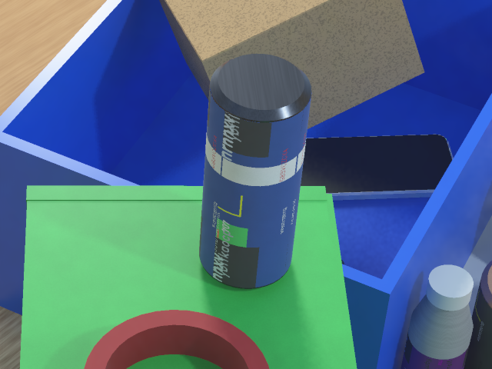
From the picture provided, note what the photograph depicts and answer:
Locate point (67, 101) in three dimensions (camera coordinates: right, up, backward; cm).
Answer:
(-13.1, 6.1, -122.4)

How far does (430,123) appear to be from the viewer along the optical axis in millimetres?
1428

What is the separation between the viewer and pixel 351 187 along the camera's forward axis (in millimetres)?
1352

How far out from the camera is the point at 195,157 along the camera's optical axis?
1.38 m

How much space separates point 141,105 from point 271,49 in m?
0.22

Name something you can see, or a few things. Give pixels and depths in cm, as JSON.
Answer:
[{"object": "bottle", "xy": [441, 322], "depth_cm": 111.8}, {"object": "phone", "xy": [376, 165], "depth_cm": 137.3}]

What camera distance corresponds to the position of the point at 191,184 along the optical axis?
135.5 centimetres

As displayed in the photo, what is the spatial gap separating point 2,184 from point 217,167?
31.6cm

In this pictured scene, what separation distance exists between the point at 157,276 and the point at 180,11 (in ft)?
1.09

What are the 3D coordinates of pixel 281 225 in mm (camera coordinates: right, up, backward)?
(19, -22, -910)

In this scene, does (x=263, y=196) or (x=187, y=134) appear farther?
(x=187, y=134)

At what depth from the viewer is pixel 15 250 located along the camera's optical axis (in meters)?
1.20

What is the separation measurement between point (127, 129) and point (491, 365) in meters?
0.37

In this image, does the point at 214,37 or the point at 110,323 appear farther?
the point at 214,37

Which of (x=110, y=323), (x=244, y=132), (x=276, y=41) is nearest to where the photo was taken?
(x=244, y=132)

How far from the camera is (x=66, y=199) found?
3.225ft

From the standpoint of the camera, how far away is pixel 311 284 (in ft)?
3.11

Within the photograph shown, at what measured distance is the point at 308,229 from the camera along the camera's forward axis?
97.9 cm
